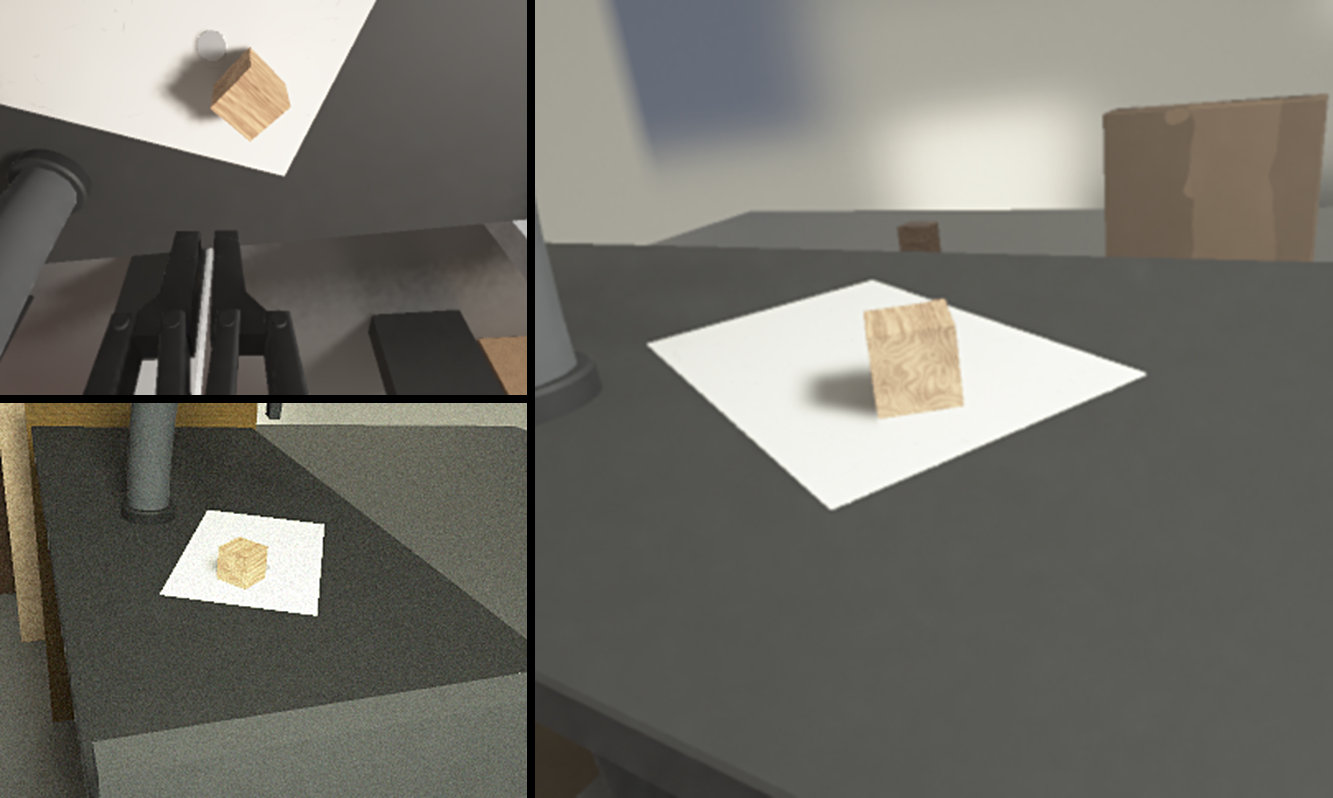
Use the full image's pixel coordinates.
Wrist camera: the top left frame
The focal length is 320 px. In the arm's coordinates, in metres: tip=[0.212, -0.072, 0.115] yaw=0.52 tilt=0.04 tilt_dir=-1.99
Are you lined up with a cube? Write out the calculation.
Cube: at (250, 96)
Spot straight below the gripper: (227, 54)
Offset right in the picture ~ 0.020 m
Offset up in the picture ~ -0.017 m
Picture right, in the arm's axes = (cos(yaw), sin(yaw)) = (cos(0.52), sin(0.52)) = (0.868, 0.497)
Picture up, in the arm's axes = (-sin(yaw), cos(yaw)) = (-0.497, 0.868)
Move = offset right * picture right + offset up * picture up = 0.020 * (0.868, 0.497) + (-0.017) * (-0.497, 0.868) = (0.026, -0.005) m
New position = tip + move = (0.212, -0.072) + (0.026, -0.005) = (0.238, -0.077) m
Length of the move = sqrt(0.026**2 + (-0.005)**2) = 0.026 m
Lined up (within 0.02 m)? 0.026 >= 0.02, so no
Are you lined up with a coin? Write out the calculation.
Coin: at (211, 46)
Spot straight below the gripper: (227, 54)
Offset right in the picture ~ -0.014 m
Offset up in the picture ~ 0.008 m
Picture right, in the arm's axes = (cos(yaw), sin(yaw)) = (cos(0.52), sin(0.52)) = (0.868, 0.497)
Picture up, in the arm's axes = (-sin(yaw), cos(yaw)) = (-0.497, 0.868)
Move = offset right * picture right + offset up * picture up = -0.014 * (0.868, 0.497) + 0.008 * (-0.497, 0.868) = (-0.016, 0.000) m
New position = tip + move = (0.212, -0.072) + (-0.016, 0.000) = (0.196, -0.072) m
Length of the move = sqrt((-0.016)**2 + 0.000**2) = 0.016 m
Lined up (within 0.02 m)? 0.016 < 0.02, so yes
